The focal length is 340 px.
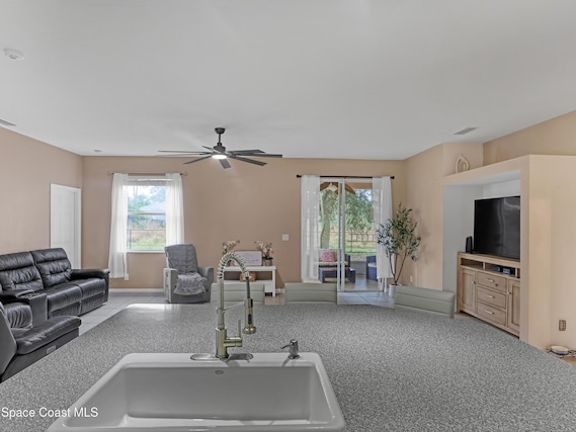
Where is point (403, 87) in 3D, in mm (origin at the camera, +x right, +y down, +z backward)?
(1057, -1179, -3168)

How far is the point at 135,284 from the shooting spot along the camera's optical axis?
6.66 m

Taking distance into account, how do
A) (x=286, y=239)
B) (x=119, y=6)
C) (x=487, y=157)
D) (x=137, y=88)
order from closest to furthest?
(x=119, y=6)
(x=137, y=88)
(x=487, y=157)
(x=286, y=239)

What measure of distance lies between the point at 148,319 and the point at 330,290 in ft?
4.00

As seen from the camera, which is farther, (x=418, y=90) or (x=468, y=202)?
(x=468, y=202)

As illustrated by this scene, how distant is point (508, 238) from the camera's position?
4559 mm

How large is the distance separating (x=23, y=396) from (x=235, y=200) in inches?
230

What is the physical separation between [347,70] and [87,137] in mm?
4147

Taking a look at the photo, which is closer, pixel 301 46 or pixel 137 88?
pixel 301 46

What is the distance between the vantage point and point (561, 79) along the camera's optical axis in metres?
2.99

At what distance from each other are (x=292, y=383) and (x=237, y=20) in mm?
2038

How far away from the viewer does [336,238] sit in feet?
22.8

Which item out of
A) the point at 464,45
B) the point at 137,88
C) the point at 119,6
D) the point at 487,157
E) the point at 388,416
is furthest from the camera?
the point at 487,157

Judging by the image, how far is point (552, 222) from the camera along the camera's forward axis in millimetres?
3699

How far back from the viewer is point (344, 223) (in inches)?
275

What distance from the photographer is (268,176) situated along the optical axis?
6.82 metres

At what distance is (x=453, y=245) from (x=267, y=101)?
12.5 ft

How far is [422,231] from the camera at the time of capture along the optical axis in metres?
6.17

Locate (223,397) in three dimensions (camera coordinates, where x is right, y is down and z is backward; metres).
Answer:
(-0.24, 0.66, -1.24)

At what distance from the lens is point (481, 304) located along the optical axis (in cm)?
483

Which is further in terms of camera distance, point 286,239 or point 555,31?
point 286,239

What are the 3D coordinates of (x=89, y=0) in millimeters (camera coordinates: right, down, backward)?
(-1110, -1206, -1912)

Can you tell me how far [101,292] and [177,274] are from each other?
116cm
